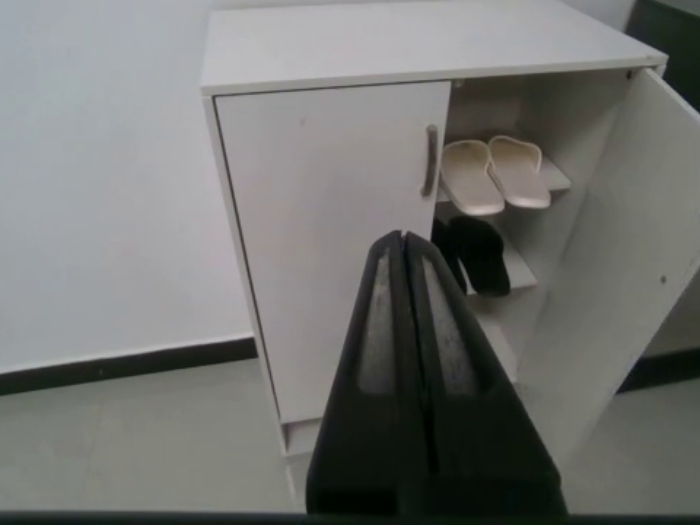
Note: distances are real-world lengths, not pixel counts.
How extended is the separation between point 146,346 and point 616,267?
0.958 metres

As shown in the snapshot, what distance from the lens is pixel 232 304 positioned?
105.4cm

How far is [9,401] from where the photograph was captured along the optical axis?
1.094 m

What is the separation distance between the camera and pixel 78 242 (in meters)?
0.883

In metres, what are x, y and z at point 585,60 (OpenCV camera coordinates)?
(0.256, -0.219, 0.508)

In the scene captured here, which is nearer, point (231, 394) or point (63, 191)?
point (63, 191)

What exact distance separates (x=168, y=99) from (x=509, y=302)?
2.415 ft

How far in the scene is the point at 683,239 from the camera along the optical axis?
520 mm

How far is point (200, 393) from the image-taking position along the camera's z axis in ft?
3.630

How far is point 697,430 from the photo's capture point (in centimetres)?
104.9

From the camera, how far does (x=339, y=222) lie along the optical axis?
1.964ft

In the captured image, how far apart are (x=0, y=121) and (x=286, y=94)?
522mm

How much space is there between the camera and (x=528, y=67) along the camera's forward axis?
1.641 ft

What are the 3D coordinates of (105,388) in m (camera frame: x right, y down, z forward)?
(-0.566, 0.293, 1.114)

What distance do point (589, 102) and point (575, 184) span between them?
0.393 ft

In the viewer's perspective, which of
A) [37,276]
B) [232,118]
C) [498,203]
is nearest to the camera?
[232,118]

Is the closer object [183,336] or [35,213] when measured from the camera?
[35,213]

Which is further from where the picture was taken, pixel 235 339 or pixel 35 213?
pixel 235 339

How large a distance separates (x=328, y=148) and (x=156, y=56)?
0.356 m

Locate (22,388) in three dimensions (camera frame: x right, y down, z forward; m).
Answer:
(-0.744, 0.287, 1.095)

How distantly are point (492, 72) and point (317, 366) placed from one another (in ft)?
1.688

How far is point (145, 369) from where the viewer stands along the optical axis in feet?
3.692

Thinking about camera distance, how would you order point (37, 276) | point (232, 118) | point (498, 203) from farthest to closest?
1. point (37, 276)
2. point (498, 203)
3. point (232, 118)
